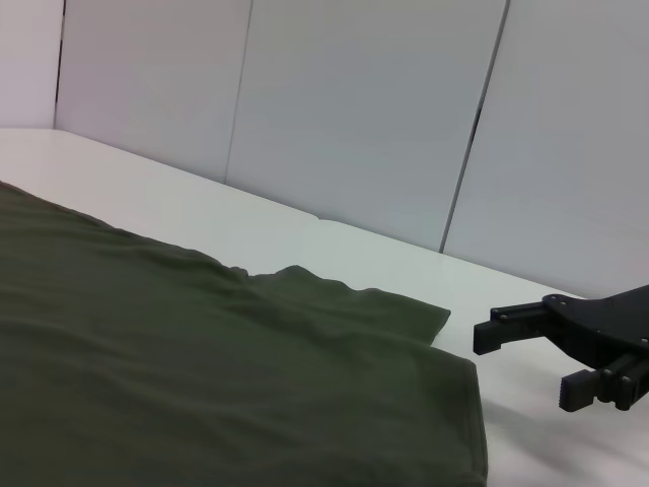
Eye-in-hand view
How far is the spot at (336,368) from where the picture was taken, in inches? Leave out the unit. 18
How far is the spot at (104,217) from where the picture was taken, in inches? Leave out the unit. 28
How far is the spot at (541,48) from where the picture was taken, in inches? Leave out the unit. 30
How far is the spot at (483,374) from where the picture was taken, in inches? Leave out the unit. 20
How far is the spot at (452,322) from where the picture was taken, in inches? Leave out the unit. 24
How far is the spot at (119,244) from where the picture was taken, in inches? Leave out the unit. 24
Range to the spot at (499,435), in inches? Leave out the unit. 16
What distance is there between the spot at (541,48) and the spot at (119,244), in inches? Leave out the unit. 22
